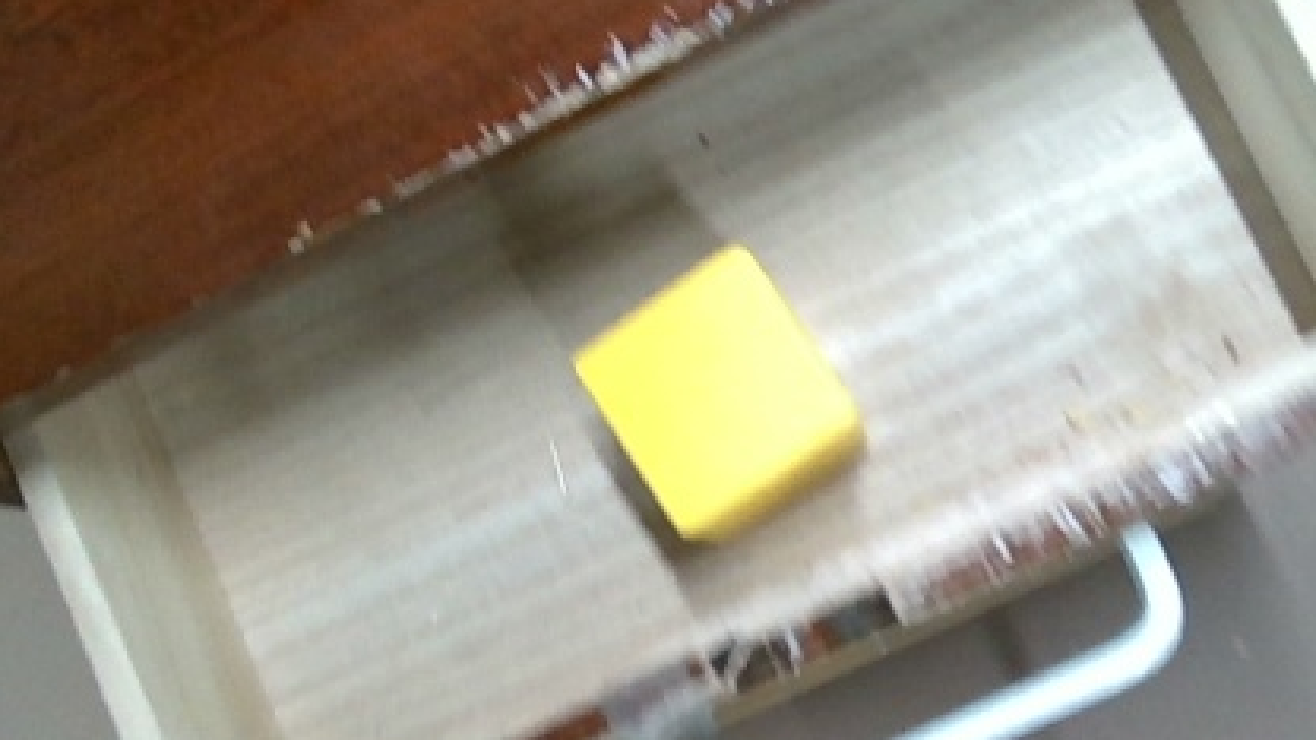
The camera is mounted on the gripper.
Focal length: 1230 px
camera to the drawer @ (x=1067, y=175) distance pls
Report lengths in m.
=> 0.322 m
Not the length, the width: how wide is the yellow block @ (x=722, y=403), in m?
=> 0.049 m
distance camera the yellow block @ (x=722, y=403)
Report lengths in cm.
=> 28.0 cm
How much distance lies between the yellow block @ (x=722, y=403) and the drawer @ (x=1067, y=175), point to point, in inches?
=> 4.6 in
